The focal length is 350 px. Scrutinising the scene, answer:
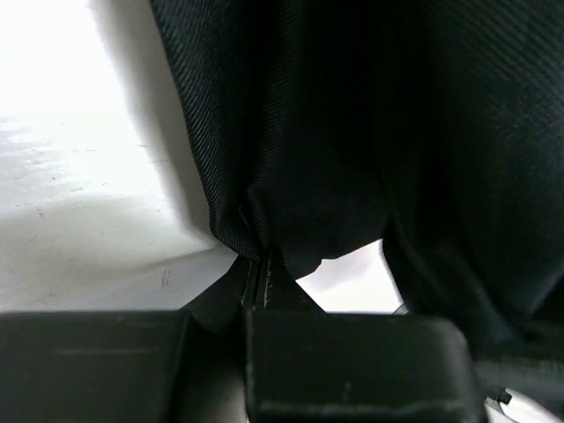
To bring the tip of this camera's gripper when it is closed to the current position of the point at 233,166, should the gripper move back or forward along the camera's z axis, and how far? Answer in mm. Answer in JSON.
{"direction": "back", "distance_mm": 33}

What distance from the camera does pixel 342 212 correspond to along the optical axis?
0.16m

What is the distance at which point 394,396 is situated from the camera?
29 mm

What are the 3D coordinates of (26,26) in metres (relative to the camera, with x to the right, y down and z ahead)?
(-0.047, -0.036, 0.065)

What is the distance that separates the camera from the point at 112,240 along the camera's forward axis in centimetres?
9.8

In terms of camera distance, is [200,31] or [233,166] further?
[233,166]

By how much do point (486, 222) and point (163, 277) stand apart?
0.337 feet

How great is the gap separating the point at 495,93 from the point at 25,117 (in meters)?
0.10

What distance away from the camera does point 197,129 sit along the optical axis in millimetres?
98

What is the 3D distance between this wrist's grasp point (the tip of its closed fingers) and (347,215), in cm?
4.4

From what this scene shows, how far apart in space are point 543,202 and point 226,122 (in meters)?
0.09

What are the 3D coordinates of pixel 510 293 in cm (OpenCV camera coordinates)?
(7.3, 2.5, 10.6)

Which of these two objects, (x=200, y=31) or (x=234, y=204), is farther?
(x=234, y=204)

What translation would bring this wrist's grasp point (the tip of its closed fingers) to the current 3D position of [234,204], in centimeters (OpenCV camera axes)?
(-0.9, -2.0, -2.4)

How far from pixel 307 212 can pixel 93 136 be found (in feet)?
0.30

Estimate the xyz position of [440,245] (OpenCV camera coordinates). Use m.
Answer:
(0.057, 0.011, 0.119)

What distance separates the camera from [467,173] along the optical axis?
94 mm

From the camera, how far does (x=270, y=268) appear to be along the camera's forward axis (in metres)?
0.11

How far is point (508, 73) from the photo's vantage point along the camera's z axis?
7.5 cm

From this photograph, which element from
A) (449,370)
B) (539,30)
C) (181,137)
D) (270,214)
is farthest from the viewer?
(270,214)

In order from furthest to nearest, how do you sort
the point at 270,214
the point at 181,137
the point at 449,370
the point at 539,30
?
1. the point at 270,214
2. the point at 181,137
3. the point at 539,30
4. the point at 449,370

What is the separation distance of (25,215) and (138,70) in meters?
0.04

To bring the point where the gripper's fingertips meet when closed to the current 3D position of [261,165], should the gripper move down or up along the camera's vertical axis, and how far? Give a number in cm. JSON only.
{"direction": "up", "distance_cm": 3.4}

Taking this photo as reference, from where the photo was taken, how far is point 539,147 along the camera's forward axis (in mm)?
80

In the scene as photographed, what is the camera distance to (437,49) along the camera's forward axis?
0.269 ft

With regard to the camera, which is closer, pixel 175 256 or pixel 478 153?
pixel 478 153

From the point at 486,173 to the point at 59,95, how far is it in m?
0.10
